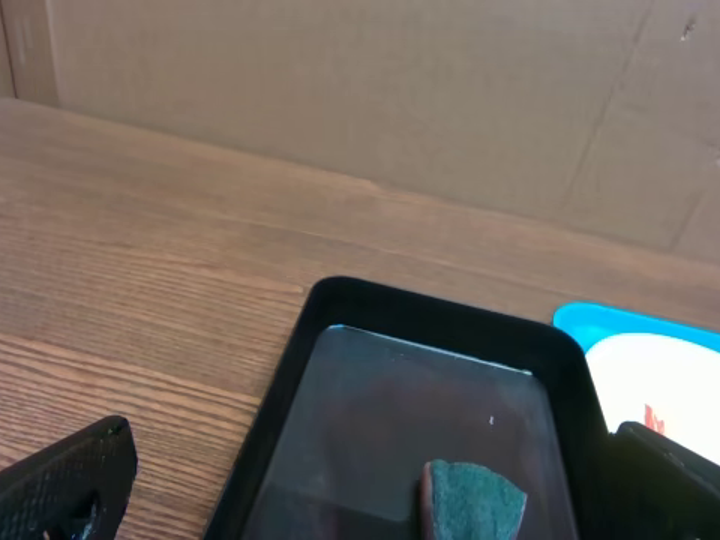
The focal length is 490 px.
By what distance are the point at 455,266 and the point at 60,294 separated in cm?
33.0

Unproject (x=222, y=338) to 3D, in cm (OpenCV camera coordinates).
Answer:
(-9.4, 4.7, 33.7)

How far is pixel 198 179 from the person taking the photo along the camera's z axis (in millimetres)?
538

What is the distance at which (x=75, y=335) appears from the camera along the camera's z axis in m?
0.318

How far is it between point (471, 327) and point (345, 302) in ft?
0.301

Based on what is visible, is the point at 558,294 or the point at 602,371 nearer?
the point at 602,371

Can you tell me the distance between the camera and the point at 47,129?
1.898ft

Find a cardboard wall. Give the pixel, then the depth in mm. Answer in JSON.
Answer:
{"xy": [492, 90], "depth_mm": 539}

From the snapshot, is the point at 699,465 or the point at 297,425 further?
the point at 297,425

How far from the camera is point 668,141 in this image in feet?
1.749

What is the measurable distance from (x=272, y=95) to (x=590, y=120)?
0.368 metres

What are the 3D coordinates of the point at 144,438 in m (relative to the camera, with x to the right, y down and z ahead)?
(-0.116, 0.091, 0.264)

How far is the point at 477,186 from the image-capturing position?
598 mm

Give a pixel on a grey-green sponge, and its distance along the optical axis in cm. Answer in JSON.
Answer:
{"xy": [474, 497], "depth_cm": 23.2}

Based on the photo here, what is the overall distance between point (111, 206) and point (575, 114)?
19.37 inches

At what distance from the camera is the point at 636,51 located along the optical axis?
0.496 metres

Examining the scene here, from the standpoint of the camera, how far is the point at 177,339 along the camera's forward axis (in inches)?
12.95

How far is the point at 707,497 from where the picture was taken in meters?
0.067

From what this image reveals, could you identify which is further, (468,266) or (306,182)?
(306,182)
